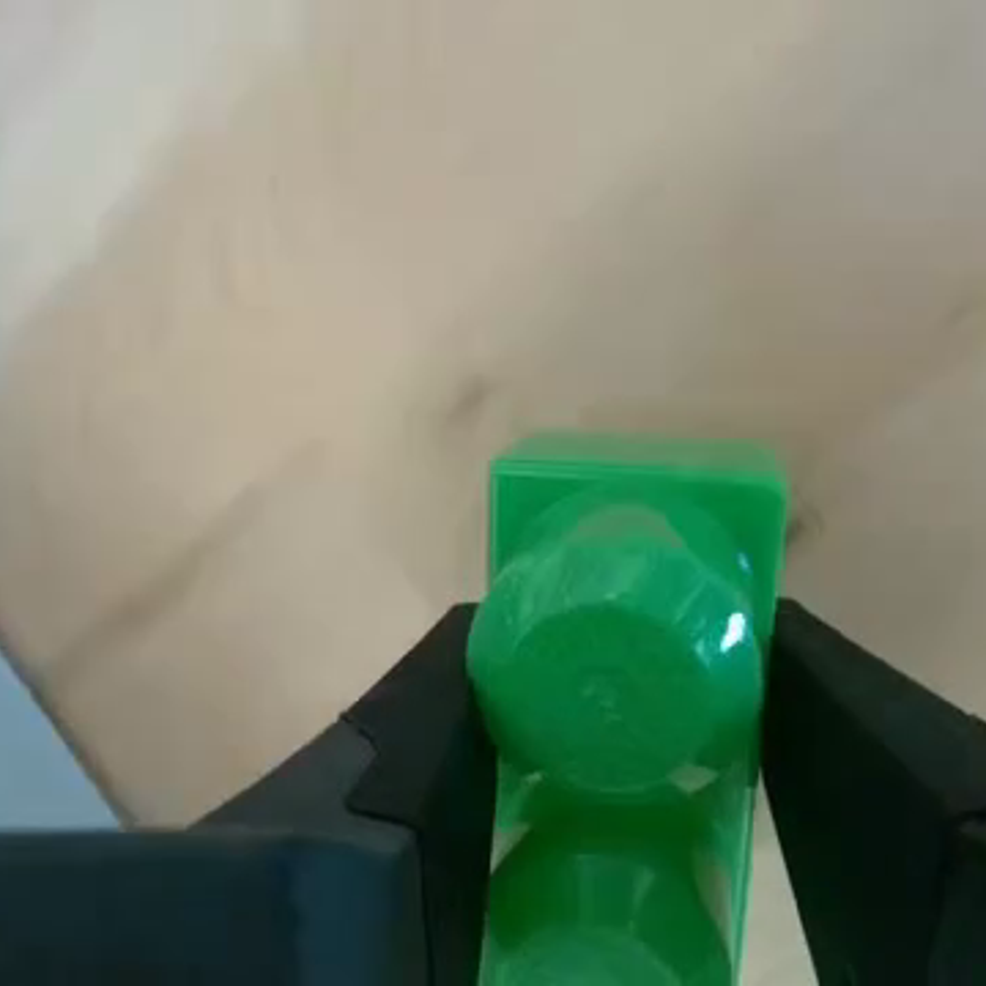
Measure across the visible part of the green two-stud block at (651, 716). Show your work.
True size ≈ 2.6 cm
Endpoints: (477, 699), (761, 728)
Apparent size = √((761 - 477)² + (728 - 699)²) = 285 px
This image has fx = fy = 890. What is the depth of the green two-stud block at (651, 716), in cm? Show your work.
Depth = focal length · true size / apparent size = 890 · 2.6 / 285 = 8.1 cm
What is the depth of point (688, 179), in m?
0.120
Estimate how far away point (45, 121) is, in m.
0.140
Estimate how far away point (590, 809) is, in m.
0.089
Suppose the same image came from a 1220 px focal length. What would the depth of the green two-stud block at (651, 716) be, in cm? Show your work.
Depth = focal length · true size / apparent size = 1220 · 2.6 / 285 = 11.1 cm
